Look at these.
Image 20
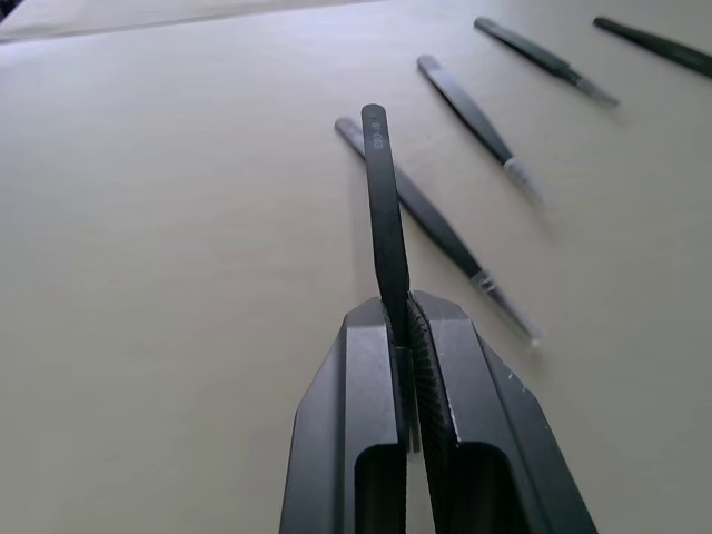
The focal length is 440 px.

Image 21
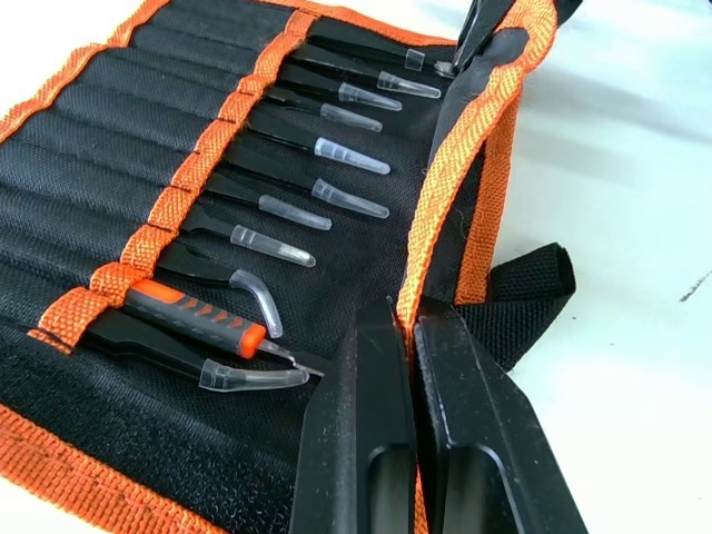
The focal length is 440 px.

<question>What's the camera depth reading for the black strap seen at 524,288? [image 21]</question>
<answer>approximately 131 millimetres</answer>
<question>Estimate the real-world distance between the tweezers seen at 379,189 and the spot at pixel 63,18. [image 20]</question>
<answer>approximately 261 millimetres</answer>
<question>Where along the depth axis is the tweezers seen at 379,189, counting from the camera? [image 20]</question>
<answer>approximately 131 millimetres</answer>
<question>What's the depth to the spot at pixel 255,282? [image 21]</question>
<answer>approximately 129 millimetres</answer>
